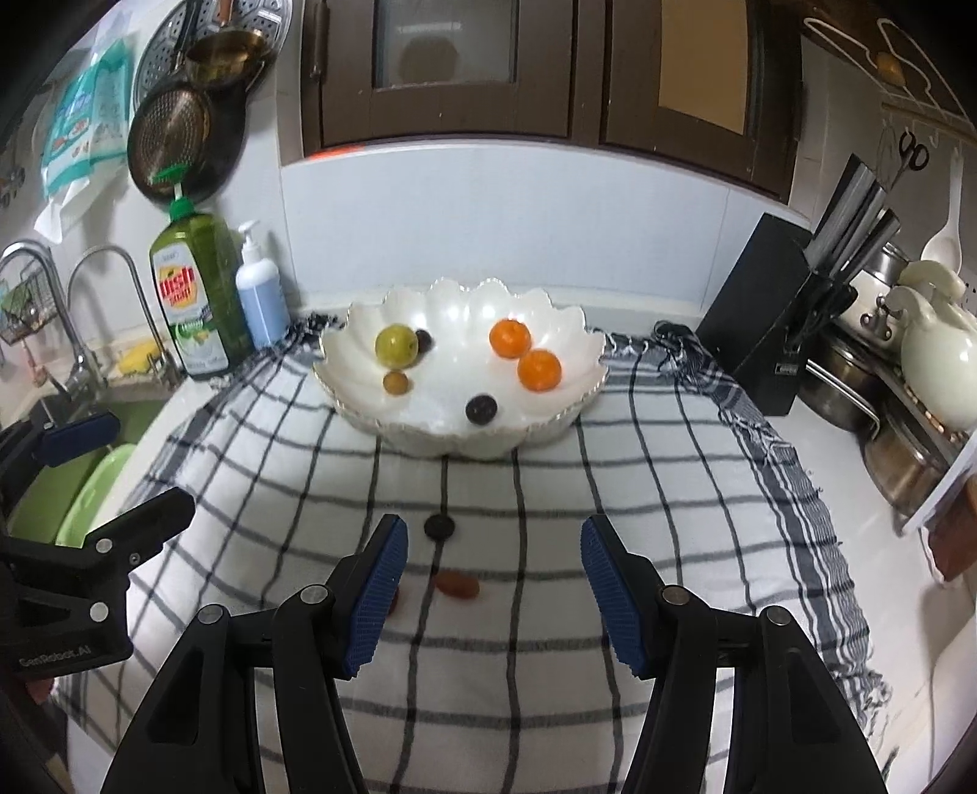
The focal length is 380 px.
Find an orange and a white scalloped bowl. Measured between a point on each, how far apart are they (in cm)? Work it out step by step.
Orange: at (541, 371), depth ≈ 37.4 cm
White scalloped bowl: at (466, 309), depth ≈ 46.1 cm
Difference in the image plane ≈ 12.2 cm
Depth difference = 46.1 − 37.4 = 8.7 cm
Distance = √(difference in the image plane² + depth difference²) = √(12.2² + 8.7²) = 15.0 cm
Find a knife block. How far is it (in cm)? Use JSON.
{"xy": [761, 298], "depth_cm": 33.6}
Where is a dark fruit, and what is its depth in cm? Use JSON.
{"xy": [483, 406], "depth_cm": 33.8}
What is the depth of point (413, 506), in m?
0.288
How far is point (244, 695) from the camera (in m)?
0.049
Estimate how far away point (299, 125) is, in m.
0.346
